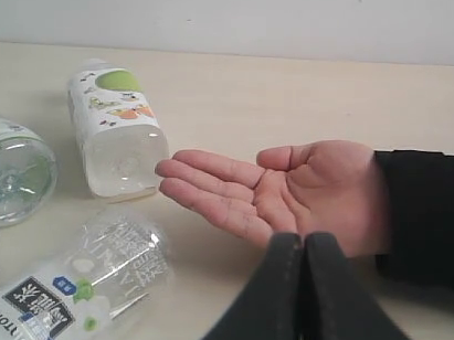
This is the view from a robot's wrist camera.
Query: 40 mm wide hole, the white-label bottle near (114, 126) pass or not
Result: no
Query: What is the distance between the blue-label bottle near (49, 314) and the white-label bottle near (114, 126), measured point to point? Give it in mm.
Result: 171 mm
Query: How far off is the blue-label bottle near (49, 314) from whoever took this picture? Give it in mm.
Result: 268 mm
